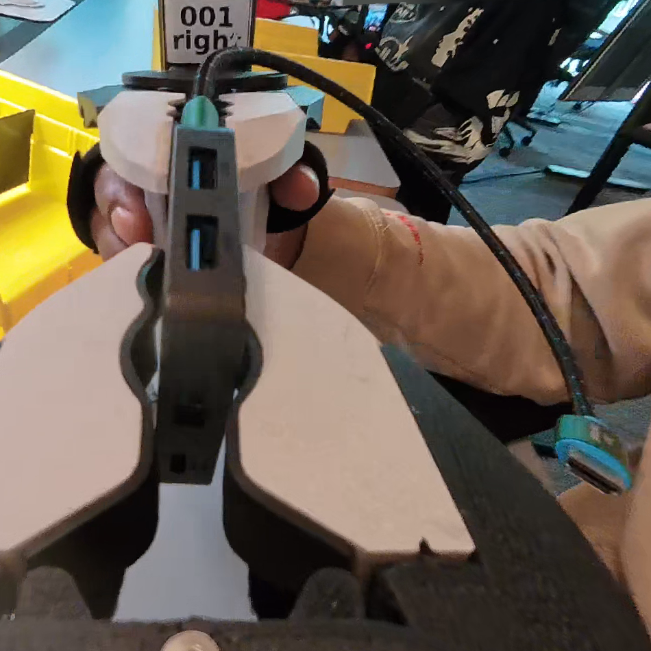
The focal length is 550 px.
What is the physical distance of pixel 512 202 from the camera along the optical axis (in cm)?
295.5

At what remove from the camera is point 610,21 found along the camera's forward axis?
184.0 centimetres

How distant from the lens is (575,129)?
170.79 inches

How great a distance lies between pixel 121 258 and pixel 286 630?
8.0 centimetres

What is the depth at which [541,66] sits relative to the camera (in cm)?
105.8

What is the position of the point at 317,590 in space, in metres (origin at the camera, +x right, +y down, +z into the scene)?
(-0.002, 0.028, 0.062)

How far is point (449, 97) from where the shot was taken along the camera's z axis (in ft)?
3.411

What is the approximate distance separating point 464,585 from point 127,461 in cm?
4.2

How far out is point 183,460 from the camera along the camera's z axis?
111mm

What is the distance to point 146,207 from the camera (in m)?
0.166

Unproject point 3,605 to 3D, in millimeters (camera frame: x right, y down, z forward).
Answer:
(-36, 31, 57)

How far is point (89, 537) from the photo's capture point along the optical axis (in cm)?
6.4

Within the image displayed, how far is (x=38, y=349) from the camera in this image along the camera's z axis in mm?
84

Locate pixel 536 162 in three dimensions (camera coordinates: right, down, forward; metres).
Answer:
(1.142, -0.973, 3.548)
